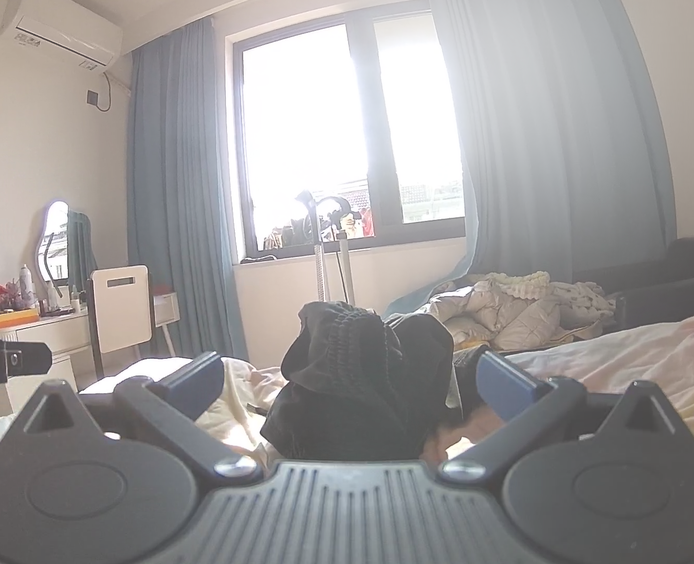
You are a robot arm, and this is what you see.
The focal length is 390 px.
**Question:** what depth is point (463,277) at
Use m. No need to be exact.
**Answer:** 1.6 meters

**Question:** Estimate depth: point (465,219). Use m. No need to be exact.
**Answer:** 1.7 meters

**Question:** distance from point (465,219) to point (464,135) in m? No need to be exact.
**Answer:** 0.4 meters

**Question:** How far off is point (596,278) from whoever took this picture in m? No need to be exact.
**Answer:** 1.6 meters

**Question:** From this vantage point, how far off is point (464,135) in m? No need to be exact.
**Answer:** 1.7 meters

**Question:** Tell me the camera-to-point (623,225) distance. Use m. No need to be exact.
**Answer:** 1.6 meters

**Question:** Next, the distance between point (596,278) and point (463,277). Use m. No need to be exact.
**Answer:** 0.7 meters

